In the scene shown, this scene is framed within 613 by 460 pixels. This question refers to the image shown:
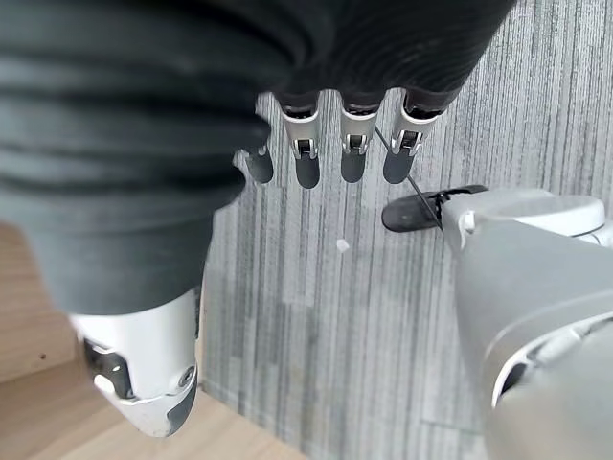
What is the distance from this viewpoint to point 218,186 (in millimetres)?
62

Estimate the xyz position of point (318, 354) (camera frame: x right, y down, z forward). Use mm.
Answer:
(60, 245, 669)

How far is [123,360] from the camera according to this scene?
67mm

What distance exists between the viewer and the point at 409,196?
0.584 metres

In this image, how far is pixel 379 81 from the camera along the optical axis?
0.265 feet

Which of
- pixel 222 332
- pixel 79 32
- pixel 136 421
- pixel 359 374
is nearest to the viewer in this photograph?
pixel 79 32

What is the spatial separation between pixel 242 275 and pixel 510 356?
64.3 cm

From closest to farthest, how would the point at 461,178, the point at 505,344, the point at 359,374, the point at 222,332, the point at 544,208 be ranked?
the point at 505,344 < the point at 544,208 < the point at 461,178 < the point at 359,374 < the point at 222,332

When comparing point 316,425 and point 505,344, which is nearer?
point 505,344

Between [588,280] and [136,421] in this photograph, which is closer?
[136,421]

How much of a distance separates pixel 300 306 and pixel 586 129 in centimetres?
59.9

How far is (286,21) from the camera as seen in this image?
0.054m

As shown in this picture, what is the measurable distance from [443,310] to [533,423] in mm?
523

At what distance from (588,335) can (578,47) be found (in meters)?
0.636

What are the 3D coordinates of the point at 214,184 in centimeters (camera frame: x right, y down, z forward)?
(-1.6, -1.2, 6.1)

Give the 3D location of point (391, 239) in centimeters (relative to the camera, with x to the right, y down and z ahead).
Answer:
(19.9, -0.9, 60.2)

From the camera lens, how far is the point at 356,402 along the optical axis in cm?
64.5

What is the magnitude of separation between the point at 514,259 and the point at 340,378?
56.5 centimetres

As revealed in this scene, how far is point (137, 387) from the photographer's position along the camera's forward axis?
0.239 feet

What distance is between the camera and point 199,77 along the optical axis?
4.9 cm

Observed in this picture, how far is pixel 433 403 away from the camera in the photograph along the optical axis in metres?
0.594

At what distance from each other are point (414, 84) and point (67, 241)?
3.62 inches
